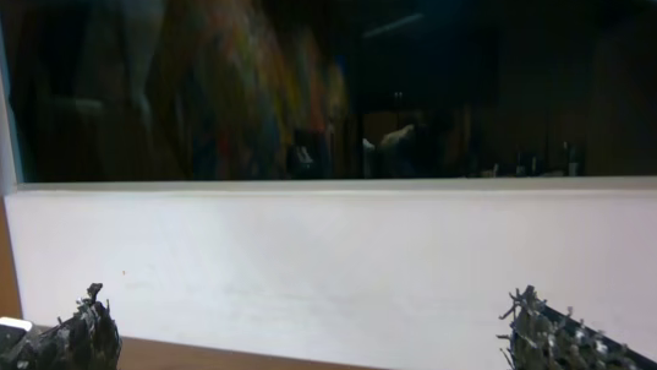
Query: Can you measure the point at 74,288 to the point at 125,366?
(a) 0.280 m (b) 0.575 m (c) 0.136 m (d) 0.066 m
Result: (a) 0.280 m
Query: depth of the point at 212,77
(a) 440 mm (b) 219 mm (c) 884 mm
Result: (c) 884 mm
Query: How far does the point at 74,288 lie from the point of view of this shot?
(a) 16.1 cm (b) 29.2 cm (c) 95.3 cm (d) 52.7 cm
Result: (c) 95.3 cm
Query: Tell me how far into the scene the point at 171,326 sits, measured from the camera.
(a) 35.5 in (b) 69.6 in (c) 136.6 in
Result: (a) 35.5 in
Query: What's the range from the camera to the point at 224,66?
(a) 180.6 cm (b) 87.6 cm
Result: (b) 87.6 cm
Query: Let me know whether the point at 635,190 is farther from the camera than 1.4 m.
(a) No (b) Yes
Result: (a) No
